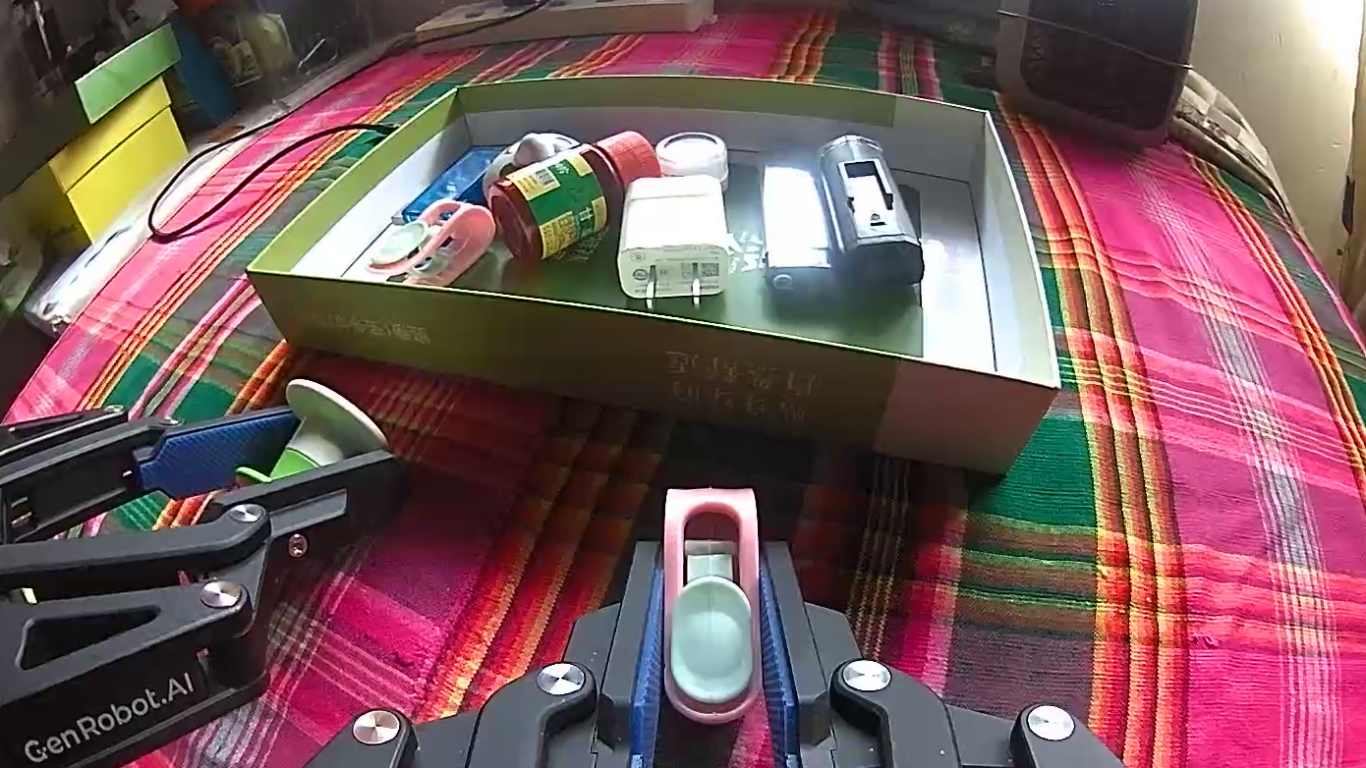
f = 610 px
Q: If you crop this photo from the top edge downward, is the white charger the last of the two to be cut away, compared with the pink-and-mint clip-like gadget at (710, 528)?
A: No
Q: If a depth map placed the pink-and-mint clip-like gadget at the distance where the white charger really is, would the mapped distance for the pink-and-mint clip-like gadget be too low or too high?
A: Too high
